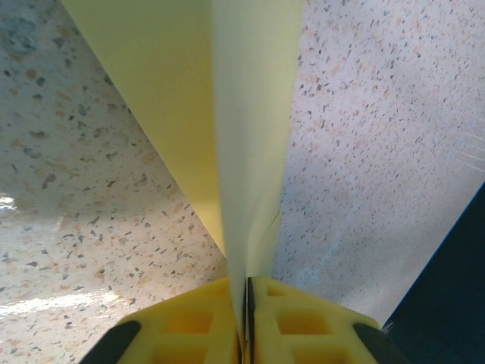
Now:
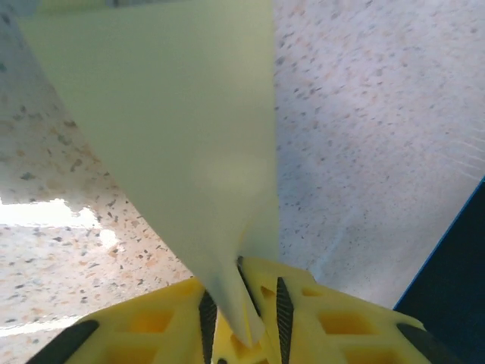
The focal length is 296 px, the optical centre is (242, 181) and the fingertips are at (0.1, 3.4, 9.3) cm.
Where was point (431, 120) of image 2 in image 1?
[444, 114]
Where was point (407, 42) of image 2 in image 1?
[422, 30]
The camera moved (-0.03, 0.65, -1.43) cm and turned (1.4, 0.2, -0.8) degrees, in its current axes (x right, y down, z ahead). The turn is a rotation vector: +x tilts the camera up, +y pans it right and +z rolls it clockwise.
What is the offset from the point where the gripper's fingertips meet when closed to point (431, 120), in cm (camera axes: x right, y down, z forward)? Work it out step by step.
In image 1: (444, 114)
Lens distortion: small
Corrected for the turn = (444, 114) rotated by (-1.4, -0.2, 0.8) degrees = (442, 125)
Parallax in x = 442 - 431 = 11 px
Pixels from centre = 442 - 242 = 200 px
Depth = (focal length * move right - pixels from centre * move ahead) / parallax = (296 * (-0.03) - 200 * (-1.43)) / 11 = (-8.88 - (-286)) / 11 = 277.12 / 11 = 25.2 cm
Right of the camera: about 16.3 cm
Down from the camera: about -5.2 cm
Offset = (right, down, depth) - fingertips = (16.3, -5.2, 25.2) - (0.1, 3.4, 9.3) = (16.2, -8.6, 15.9) cm
Between the fingers? no
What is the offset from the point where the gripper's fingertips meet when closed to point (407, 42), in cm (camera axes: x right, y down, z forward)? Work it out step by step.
In image 1: (422, 30)
Lens distortion: small
Corrected for the turn = (422, 30) rotated by (-1.4, -0.2, 0.8) degrees = (420, 42)
Parallax in x = 420 - 407 = 13 px
Pixels from centre = 420 - 242 = 178 px
Depth = (focal length * move right - pixels from centre * move ahead) / parallax = (296 * (-0.03) - 178 * (-1.43)) / 13 = (-8.88 - (-254.54)) / 13 = 245.66 / 13 = 18.9 cm
Right of the camera: about 10.7 cm
Down from the camera: about -9.0 cm
Offset = (right, down, depth) - fingertips = (10.7, -9.0, 18.9) - (0.1, 3.4, 9.3) = (10.6, -12.4, 9.6) cm
Between the fingers? no
